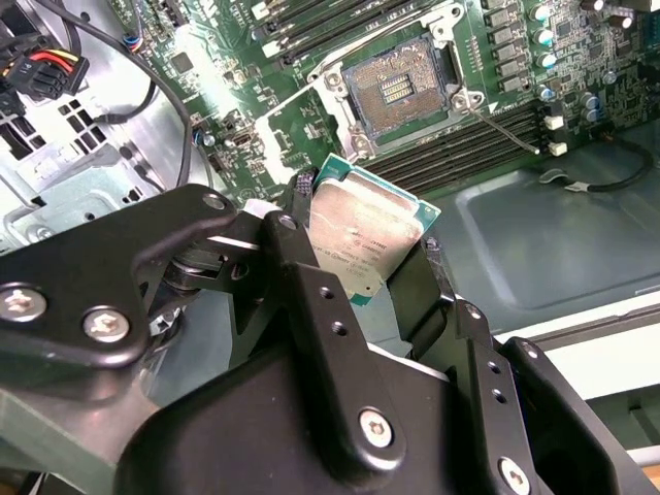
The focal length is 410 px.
The cpu at [367, 241] has a depth from the camera of 15 cm.
Straight-line distance, the cpu at [367, 241] to point [104, 179]: 16 cm.
Point [498, 326] is at a depth of 21 cm.
The picture puts point [598, 443] at a depth of 9 cm.
The estimated depth of point [548, 93] from the camera is 26 cm.
In this image, the depth of point [566, 186] is roughly 27 cm.
